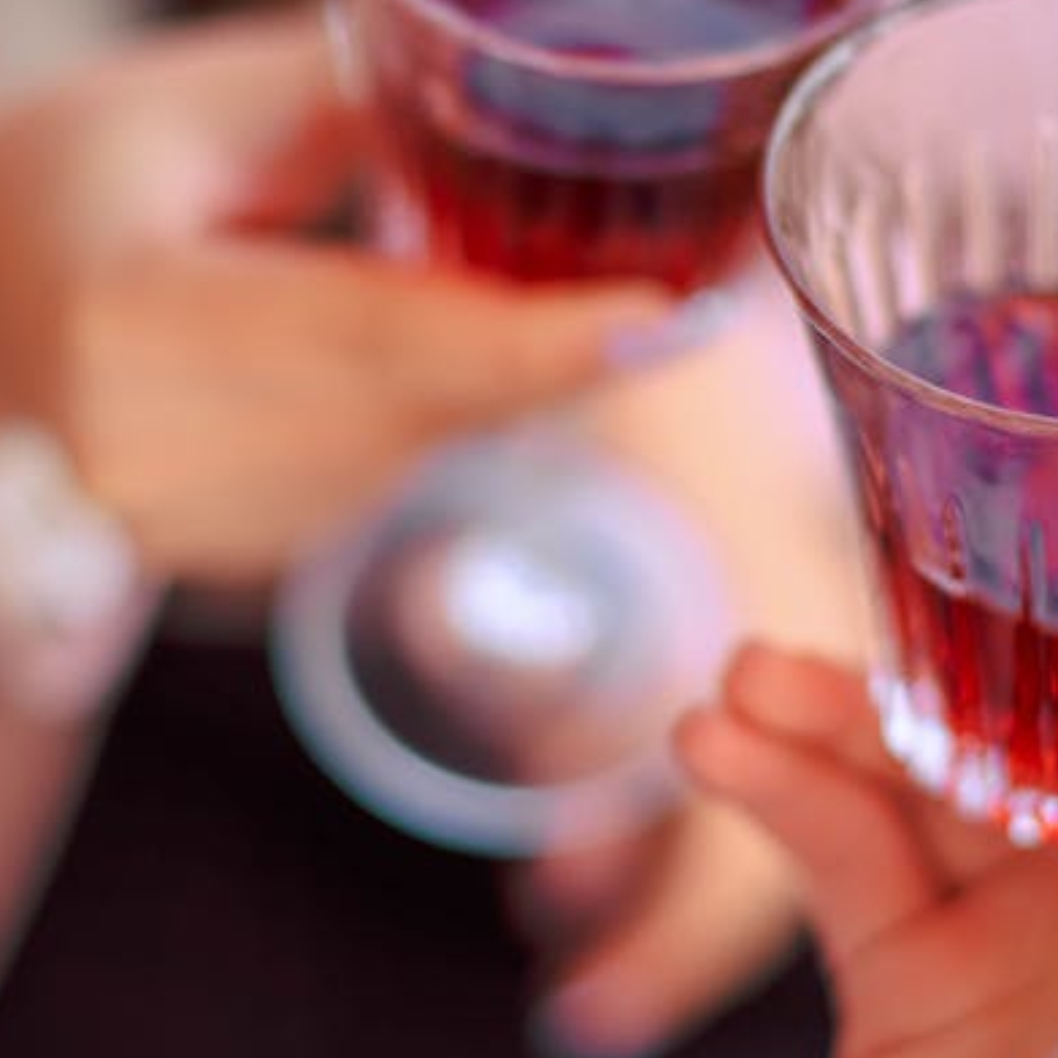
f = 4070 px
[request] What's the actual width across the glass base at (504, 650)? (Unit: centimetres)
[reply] Around 6.8 centimetres across.
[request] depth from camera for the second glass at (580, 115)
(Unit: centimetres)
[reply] Around 47.0 centimetres.
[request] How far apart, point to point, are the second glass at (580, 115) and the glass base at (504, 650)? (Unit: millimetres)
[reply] Just about 160 millimetres.
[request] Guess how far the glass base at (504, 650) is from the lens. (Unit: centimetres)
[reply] That's 61.1 centimetres.
